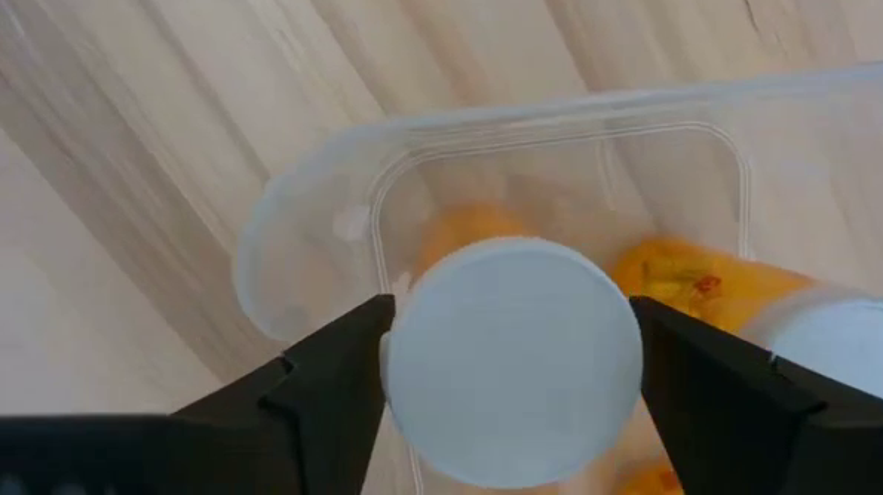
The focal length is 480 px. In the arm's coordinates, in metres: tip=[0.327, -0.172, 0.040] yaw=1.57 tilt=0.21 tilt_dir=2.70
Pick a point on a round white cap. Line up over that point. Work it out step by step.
Round white cap: pixel (511, 362)
Spot straight below the gripper: (517, 314)
Gap right in the image ≈ -0.006 m
Gap up in the image ≈ -0.001 m
Image right, in the arm's axes = (cos(yaw), sin(yaw)) = (cos(1.57), sin(1.57)) = (0.001, 1.000)
Image up, in the arm's axes = (-sin(yaw), cos(yaw)) = (-1.000, 0.001)
Move = gap right × image right + gap up × image up = -0.006 × (0.001, 1.000) + (-0.001) × (-1.000, 0.001) = (0.001, -0.006) m
Goal = tip + move = (0.327, -0.172) + (0.001, -0.006) = (0.328, -0.178) m
Distance to move = √(0.001² + (-0.006)²) = 0.006 m
Already lined up (within 0.02 m)? 0.006 < 0.02, so yes
